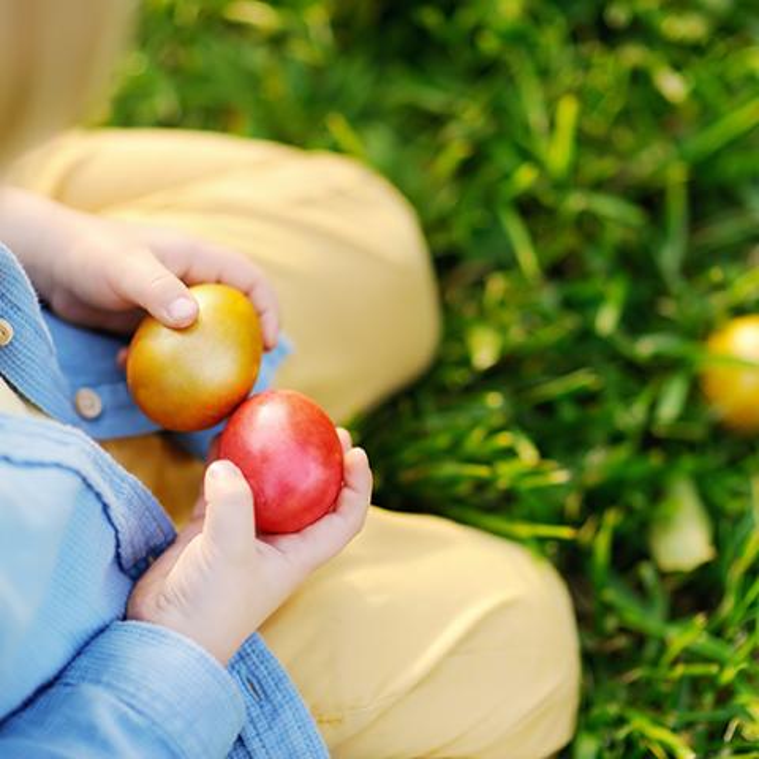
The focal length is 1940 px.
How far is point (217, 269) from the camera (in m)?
0.713
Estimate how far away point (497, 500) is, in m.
0.827
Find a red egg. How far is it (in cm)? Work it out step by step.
Position in the image: (285, 459)
Opposite edges: (261, 392), (307, 525)
Apparent size = √((307 - 261)² + (525 - 392)²) = 141 px
Real size ≈ 4.8 cm
Distance = focal length · real size / apparent size = 1940 · 4.8 / 141 = 66.0 cm
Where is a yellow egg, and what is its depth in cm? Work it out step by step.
Position in the image: (196, 361)
Opposite edges: (146, 415), (252, 304)
Apparent size = √((252 - 146)² + (415 - 304)²) = 153 px
Real size ≈ 5.3 cm
Distance = focal length · real size / apparent size = 1940 · 5.3 / 153 = 67.2 cm
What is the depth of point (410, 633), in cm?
69.8
